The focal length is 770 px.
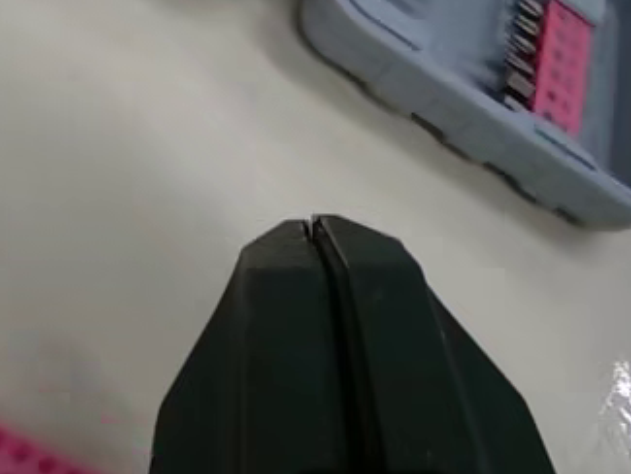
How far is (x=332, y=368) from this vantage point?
6.6 cm

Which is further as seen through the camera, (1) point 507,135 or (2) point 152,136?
(1) point 507,135

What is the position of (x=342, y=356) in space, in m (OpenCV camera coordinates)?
(0.002, 0.010, 0.069)

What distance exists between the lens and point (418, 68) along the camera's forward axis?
0.620 feet

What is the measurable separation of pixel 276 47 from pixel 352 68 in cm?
2.0

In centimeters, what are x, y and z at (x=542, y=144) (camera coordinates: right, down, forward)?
(5.7, -2.3, 19.6)

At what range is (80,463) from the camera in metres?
0.135

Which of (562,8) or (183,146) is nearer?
(183,146)

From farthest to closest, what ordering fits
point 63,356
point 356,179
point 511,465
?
point 356,179
point 63,356
point 511,465

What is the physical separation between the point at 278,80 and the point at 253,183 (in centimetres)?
2.9

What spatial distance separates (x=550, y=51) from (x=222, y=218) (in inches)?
4.33

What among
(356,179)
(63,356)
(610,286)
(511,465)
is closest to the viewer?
(511,465)

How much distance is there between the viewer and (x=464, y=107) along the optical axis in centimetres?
19.4

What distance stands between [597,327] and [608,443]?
29mm

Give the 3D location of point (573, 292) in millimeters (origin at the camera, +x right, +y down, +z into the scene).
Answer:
(67, 14, 208)

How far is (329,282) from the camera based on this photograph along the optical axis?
0.252ft

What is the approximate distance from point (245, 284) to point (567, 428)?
0.141 meters

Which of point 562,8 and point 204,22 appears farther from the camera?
point 562,8

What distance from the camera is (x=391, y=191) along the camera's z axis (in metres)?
0.189

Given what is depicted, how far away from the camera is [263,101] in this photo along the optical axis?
17.8 cm

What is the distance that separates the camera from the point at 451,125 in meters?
0.196

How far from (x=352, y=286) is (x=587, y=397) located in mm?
144

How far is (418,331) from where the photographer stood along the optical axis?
0.069 m
